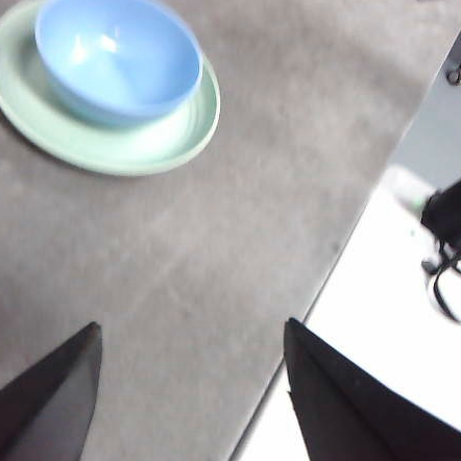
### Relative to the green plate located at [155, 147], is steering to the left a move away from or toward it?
toward

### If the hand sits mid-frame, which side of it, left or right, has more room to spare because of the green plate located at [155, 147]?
right

